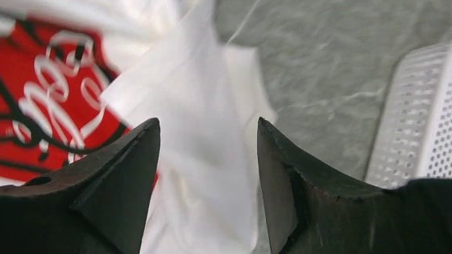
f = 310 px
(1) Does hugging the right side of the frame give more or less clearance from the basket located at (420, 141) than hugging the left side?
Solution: less
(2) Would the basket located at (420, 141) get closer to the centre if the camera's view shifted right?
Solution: yes
